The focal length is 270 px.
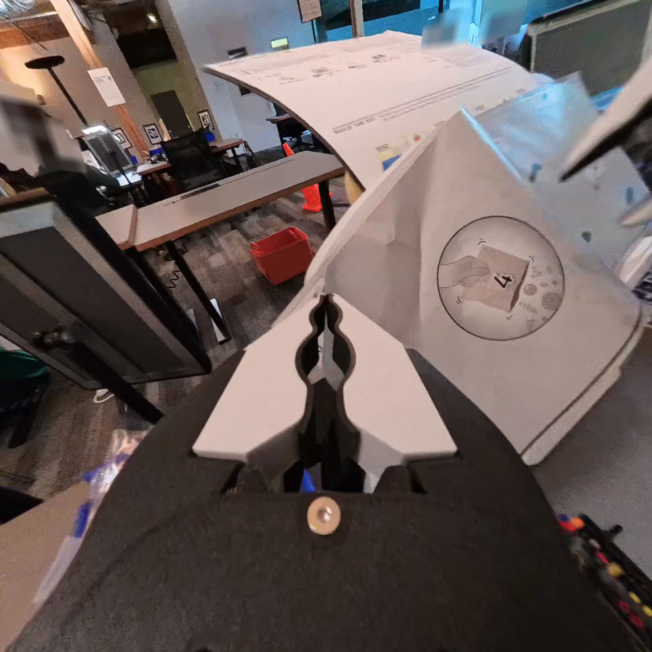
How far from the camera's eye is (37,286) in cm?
34.1

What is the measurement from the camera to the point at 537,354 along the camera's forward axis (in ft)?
0.529

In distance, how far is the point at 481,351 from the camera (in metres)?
0.160

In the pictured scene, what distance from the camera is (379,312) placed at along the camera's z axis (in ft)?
0.543

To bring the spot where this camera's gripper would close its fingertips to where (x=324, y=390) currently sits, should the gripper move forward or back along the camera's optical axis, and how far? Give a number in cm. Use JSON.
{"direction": "forward", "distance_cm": 28.7}

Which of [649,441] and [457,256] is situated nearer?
[457,256]

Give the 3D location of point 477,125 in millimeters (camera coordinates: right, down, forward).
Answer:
(105, -139, 190)

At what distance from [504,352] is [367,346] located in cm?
11.1

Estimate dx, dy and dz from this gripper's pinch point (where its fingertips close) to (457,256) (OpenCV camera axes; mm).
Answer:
(77, -26, 10)

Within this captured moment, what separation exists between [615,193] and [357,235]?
0.302 meters

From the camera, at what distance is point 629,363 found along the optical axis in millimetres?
372

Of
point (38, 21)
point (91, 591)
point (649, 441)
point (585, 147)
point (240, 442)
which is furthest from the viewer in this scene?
point (38, 21)

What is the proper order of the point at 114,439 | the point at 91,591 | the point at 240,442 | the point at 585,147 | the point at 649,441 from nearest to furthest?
the point at 91,591, the point at 240,442, the point at 585,147, the point at 114,439, the point at 649,441

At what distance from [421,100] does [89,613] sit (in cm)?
34.7

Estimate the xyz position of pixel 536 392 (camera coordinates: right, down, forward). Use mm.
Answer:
(126, 40, 164)

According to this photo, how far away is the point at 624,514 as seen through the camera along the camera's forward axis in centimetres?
26.4

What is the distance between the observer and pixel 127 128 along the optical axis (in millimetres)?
4660

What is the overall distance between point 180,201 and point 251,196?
1.814 feet

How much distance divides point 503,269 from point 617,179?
0.837 feet

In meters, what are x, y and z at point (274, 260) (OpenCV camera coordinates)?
(-0.385, -0.486, 2.033)

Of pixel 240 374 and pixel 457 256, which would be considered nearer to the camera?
pixel 240 374

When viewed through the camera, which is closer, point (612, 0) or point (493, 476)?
point (493, 476)

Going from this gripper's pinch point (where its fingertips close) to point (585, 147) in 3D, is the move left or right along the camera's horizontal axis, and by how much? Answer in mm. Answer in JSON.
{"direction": "right", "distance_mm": 129}

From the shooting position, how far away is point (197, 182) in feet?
9.863

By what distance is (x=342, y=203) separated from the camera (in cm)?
319.3

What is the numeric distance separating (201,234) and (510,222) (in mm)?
3829

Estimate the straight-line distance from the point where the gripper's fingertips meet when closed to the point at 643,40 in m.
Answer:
0.989
